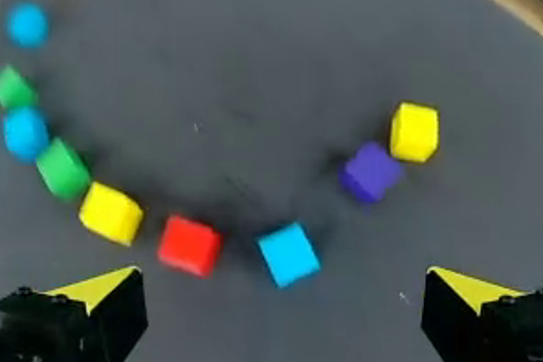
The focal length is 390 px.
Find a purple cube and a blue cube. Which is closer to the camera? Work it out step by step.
Purple cube: pixel (371, 173), depth ≈ 27.0 cm
Blue cube: pixel (288, 256), depth ≈ 24.4 cm
Compare the depths: 24.4 < 27.0
Closer to the camera: blue cube
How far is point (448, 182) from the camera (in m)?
0.299
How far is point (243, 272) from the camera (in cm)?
26.7
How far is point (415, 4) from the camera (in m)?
0.378
